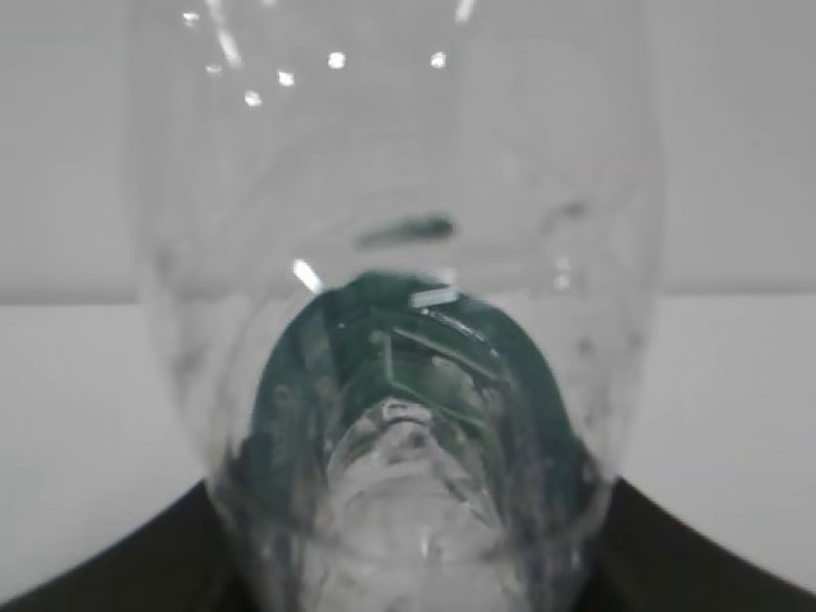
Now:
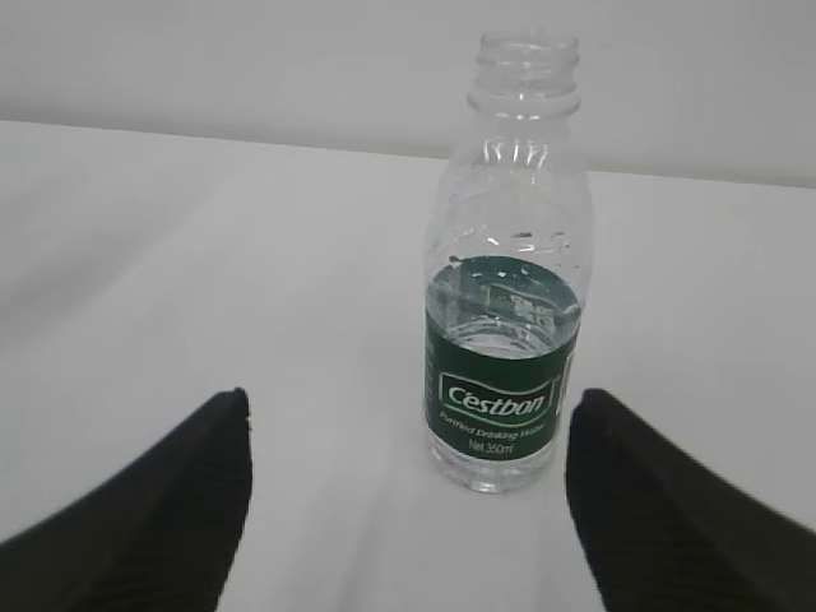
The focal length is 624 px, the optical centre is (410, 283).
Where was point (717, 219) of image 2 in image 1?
[676, 343]
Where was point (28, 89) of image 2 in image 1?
[14, 281]
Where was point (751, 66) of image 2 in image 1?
[682, 198]
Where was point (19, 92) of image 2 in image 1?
[5, 284]
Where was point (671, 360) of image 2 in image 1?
hidden
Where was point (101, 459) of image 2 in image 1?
out of view
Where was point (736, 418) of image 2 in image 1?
hidden
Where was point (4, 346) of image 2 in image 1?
out of view
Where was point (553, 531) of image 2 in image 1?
out of view
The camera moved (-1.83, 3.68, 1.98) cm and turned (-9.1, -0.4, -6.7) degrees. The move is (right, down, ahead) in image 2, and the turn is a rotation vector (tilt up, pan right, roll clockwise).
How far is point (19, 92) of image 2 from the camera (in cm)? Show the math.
In image 1: (5, 284)
Lens distortion: small
Corrected for the turn = (5, 284) rotated by (9.1, 0.4, 6.7) degrees = (12, 136)
Shift in y = 136 − 92 = 44 px
Pixels from centre = 136 − 283 = -147 px
Depth = (focal length × move down − pixels from centre × move ahead) / shift = (624 × 3.68 − (-147) × 1.98) / 44 = (2296.32 − (-291.06)) / 44 = 2587.38 / 44 = 58.8 cm
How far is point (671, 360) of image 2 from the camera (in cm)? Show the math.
In image 1: hidden, so can't triangulate
Estimated depth ≈ 31.5 cm
